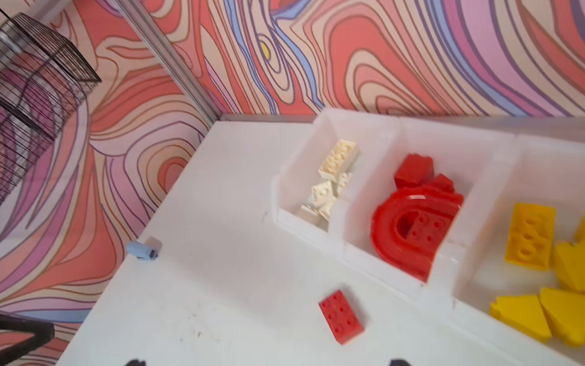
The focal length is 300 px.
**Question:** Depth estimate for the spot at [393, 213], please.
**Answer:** 37.2 cm

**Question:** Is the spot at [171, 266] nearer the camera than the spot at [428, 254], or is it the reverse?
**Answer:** the spot at [428, 254]

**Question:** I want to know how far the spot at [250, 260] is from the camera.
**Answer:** 47.8 cm

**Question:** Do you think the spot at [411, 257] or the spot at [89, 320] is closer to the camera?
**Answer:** the spot at [411, 257]

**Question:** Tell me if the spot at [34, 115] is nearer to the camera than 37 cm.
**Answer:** no

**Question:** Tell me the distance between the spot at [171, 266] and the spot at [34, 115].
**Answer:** 34.9 cm

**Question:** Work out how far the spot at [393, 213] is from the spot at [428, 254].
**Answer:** 6.1 cm

